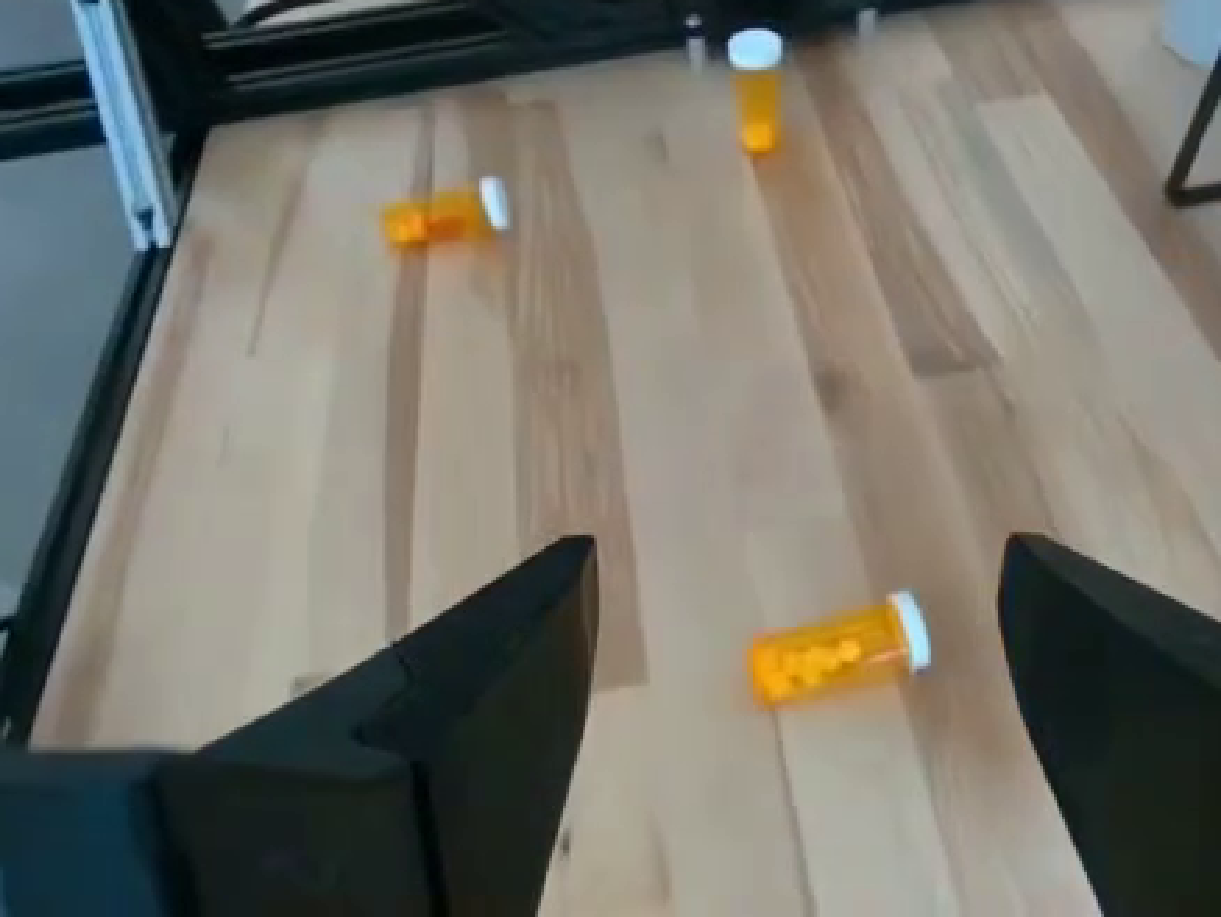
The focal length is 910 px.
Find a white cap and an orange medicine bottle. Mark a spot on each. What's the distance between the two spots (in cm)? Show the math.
White cap: pixel (904, 600), depth ≈ 31.8 cm
Orange medicine bottle: pixel (859, 650), depth ≈ 31.6 cm
Offset in the image plane ≈ 2.3 cm
Depth offset = 31.8 - 31.6 = 0.2 cm
Distance = √(offset in the image plane² + depth offset²) = √(2.3² + 0.2²) = 2.3 cm
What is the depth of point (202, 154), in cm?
55.2
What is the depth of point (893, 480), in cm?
37.5
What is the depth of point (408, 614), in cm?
35.7
